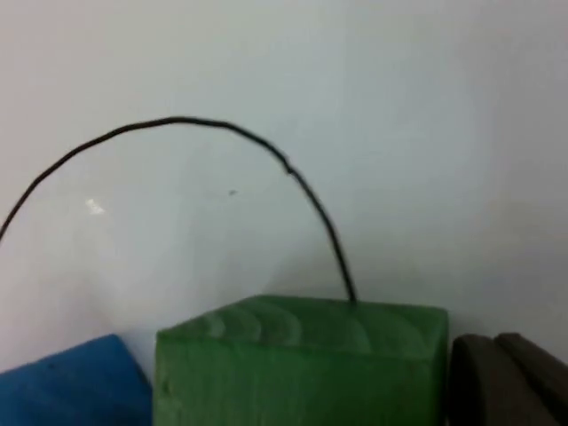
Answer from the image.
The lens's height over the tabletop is 13 centimeters.
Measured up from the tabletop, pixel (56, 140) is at 0 centimeters.
